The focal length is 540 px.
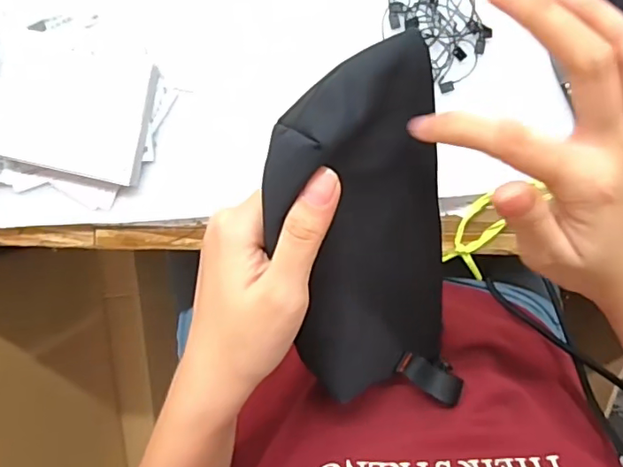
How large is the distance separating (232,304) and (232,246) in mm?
26

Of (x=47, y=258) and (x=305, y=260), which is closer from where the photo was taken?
(x=305, y=260)

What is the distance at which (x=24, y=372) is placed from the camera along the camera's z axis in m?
0.576

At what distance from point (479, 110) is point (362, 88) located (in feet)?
0.622

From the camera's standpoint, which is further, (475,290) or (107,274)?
(107,274)

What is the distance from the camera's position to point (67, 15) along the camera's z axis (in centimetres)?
41.1

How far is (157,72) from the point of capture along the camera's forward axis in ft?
1.327

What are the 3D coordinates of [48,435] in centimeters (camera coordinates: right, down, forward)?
(-27.5, 21.2, 58.8)

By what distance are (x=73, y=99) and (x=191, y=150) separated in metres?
0.089

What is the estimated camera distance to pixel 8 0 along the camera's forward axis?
1.309 ft

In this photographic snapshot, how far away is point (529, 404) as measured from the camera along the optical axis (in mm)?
316

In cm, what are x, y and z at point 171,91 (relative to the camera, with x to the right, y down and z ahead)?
(-10.5, -10.6, 41.3)

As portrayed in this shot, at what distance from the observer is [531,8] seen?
19.7 cm

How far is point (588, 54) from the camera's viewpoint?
193mm

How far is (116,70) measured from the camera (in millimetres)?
396

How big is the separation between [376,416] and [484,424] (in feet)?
0.205

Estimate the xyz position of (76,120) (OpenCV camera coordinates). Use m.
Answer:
(-0.170, -0.082, 0.405)

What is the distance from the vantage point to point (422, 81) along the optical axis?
251 mm

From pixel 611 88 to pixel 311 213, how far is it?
0.130 meters

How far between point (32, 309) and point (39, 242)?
0.255 m

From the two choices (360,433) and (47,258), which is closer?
(360,433)

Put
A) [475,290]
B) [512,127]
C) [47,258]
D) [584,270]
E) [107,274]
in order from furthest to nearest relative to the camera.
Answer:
[107,274], [47,258], [475,290], [584,270], [512,127]

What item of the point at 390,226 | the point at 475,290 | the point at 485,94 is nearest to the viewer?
the point at 390,226
